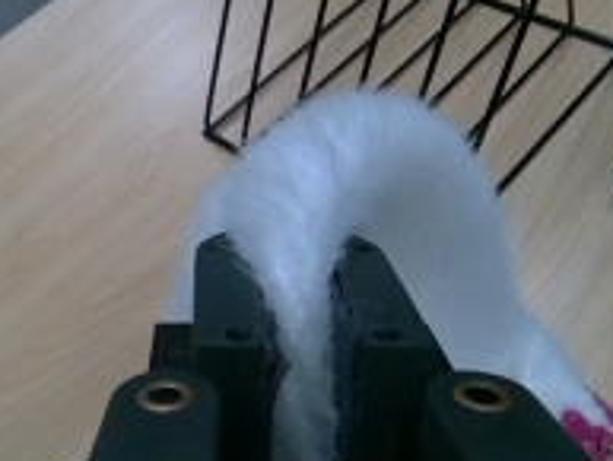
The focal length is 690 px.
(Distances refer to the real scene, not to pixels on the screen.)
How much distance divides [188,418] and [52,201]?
35.3cm

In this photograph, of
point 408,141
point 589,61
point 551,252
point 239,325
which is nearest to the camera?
point 239,325

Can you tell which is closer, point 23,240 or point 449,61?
point 23,240

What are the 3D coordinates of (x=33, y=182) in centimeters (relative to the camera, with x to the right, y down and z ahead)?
(-16.6, -2.9, 40.1)

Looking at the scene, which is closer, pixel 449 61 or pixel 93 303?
pixel 93 303

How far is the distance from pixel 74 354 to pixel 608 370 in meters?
0.24

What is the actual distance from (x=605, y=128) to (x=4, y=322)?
1.095 feet

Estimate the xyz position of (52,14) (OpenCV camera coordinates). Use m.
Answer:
(-0.192, -0.163, 0.503)

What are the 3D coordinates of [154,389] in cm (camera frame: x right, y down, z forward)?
(-1.6, 1.7, 7.2)

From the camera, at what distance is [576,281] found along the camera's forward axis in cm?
33.6

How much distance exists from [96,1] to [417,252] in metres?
0.43

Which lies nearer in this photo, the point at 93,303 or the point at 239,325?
the point at 239,325

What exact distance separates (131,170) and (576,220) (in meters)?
0.24

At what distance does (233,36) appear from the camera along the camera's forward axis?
1.529 ft

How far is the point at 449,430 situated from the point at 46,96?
0.44 metres

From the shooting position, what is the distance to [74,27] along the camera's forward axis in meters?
0.49

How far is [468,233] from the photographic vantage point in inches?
6.69

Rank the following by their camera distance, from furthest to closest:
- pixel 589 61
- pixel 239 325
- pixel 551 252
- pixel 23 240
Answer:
pixel 589 61
pixel 23 240
pixel 551 252
pixel 239 325

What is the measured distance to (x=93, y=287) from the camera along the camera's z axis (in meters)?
0.35

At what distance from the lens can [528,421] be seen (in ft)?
0.23

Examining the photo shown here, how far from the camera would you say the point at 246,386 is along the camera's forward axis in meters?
0.08

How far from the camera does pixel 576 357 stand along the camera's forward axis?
313 mm

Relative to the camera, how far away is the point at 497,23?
450 mm
